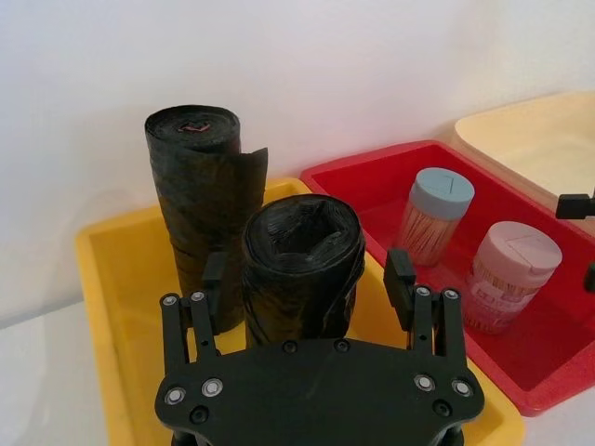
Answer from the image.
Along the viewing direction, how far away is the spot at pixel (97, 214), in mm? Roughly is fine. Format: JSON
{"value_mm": 274}
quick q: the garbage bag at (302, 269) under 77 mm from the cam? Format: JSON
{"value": false}
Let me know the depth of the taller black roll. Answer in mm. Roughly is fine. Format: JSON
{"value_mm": 180}
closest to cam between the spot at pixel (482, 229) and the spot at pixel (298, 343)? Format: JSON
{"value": "spot at pixel (298, 343)"}
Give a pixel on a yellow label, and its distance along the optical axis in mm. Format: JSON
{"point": null, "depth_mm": null}
